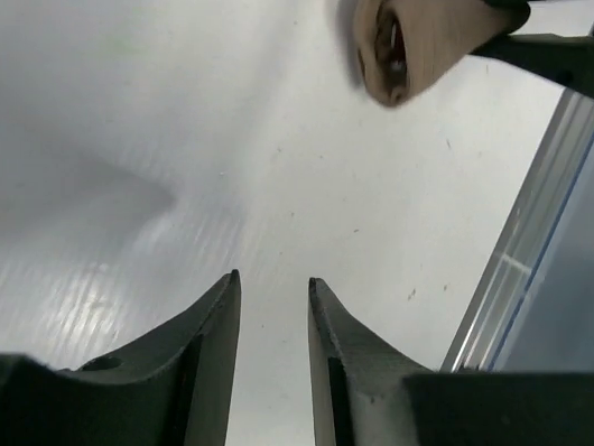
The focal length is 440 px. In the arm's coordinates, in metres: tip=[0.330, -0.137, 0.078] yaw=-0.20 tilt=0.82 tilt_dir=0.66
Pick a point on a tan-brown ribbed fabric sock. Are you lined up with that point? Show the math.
Tan-brown ribbed fabric sock: pixel (417, 22)
Where the gripper would land if lowered straight down: (194, 234)
Error right in the picture: about 0.099 m
Error up in the picture: about 0.096 m
Picture right, in the arm's axes = (cos(yaw), sin(yaw)) = (cos(-0.20), sin(-0.20)) = (0.980, -0.199)
Picture up, in the arm's axes = (-sin(yaw), cos(yaw)) = (0.199, 0.980)
Move = error right * picture right + error up * picture up = 0.099 * (0.980, -0.199) + 0.096 * (0.199, 0.980) = (0.116, 0.074) m
New position = tip + move = (0.330, -0.137) + (0.116, 0.074) = (0.446, -0.063) m
Length of the move = sqrt(0.116^2 + 0.074^2) = 0.138 m
Lined up (within 0.02 m)? 0.138 >= 0.02, so no
